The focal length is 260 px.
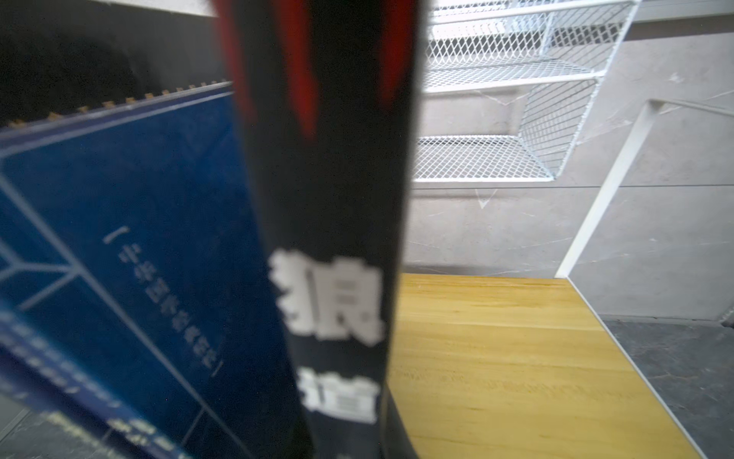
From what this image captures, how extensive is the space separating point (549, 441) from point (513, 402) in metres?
0.023

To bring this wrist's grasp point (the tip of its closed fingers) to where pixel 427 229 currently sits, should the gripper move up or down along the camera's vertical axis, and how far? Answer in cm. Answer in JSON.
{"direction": "up", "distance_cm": 5.2}

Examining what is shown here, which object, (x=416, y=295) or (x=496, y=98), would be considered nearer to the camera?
(x=416, y=295)

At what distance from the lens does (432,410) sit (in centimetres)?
17.3

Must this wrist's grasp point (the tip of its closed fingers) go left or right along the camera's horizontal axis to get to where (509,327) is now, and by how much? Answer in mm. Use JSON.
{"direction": "right", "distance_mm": 132}

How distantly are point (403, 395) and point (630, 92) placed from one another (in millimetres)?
404

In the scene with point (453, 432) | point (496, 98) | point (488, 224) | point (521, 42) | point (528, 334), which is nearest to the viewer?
point (453, 432)

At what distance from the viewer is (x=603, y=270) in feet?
1.381

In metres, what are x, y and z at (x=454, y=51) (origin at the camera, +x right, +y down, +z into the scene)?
(0.112, -0.184, 0.284)

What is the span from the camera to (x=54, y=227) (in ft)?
0.153

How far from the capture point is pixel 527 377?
0.185 m

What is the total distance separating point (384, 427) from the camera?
62 millimetres

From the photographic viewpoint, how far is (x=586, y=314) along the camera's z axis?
22.2 centimetres

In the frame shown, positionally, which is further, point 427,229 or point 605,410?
point 427,229

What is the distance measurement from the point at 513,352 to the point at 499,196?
0.802 ft

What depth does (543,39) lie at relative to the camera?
26.1cm

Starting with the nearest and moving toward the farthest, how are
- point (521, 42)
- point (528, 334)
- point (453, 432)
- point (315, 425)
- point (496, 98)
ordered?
point (315, 425) → point (453, 432) → point (528, 334) → point (521, 42) → point (496, 98)

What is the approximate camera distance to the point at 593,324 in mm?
214

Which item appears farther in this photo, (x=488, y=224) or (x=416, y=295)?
(x=488, y=224)

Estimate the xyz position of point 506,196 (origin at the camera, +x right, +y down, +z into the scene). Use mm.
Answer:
(228, -46, 380)

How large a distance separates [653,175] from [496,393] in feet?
1.252

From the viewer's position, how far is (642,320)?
17.52 inches

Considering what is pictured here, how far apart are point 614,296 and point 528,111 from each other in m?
0.369

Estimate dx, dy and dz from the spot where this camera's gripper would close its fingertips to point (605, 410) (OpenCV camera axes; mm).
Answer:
(164, 59, 72)

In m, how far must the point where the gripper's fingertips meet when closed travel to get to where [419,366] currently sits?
0.122

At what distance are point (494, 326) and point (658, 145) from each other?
0.334m

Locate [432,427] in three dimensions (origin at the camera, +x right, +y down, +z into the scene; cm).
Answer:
(5.1, 11.9, 16.5)
